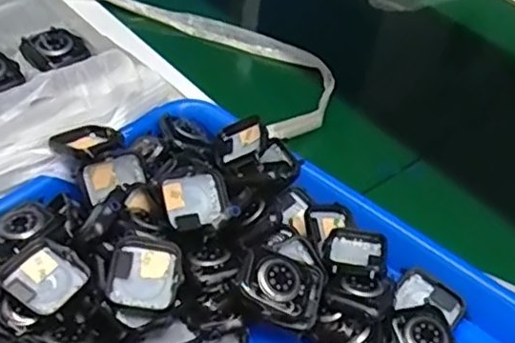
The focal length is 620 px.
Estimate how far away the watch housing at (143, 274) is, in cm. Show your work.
Edges: (105, 278), (183, 278)
Physical span ≈ 4.3 cm
Apparent span = 183 - 105 = 78 px
Distance from the camera = focal length · physical span / apparent span = 620 · 4.3 / 78 = 34.2 cm
